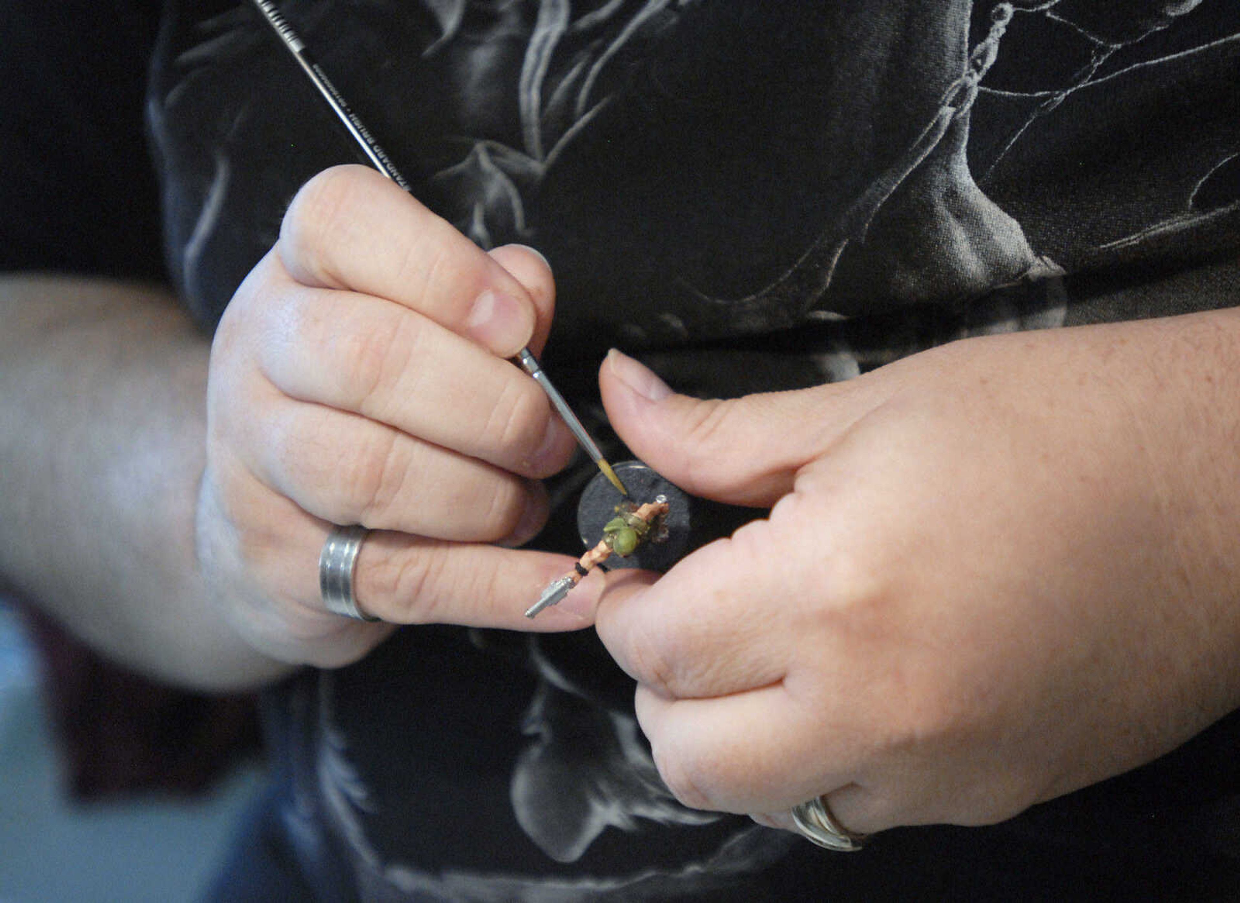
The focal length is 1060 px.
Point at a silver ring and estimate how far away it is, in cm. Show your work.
Position in the image: (341, 571)
Edges: (341, 527), (341, 614)
Size in pixels = 614 − 527 = 87 px
Real size ≈ 2.0 cm
Distance from the camera = focal length × real size ÷ size in pixels = 1060 × 2.0 ÷ 87 = 24.4 cm
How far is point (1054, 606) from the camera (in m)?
0.190
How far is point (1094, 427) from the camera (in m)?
0.193
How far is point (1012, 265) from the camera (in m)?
0.219
